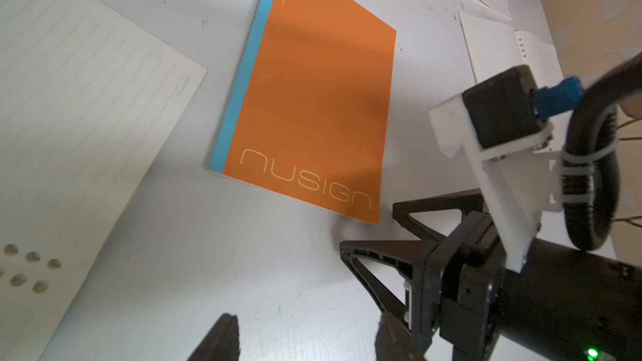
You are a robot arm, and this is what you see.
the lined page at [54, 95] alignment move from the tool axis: 14.9 centimeters to the left, 5.3 centimeters up
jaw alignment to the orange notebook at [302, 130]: 0.5 centimeters to the left, 1.2 centimeters up
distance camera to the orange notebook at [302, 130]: 23.2 centimeters
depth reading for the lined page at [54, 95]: 16.0 centimeters
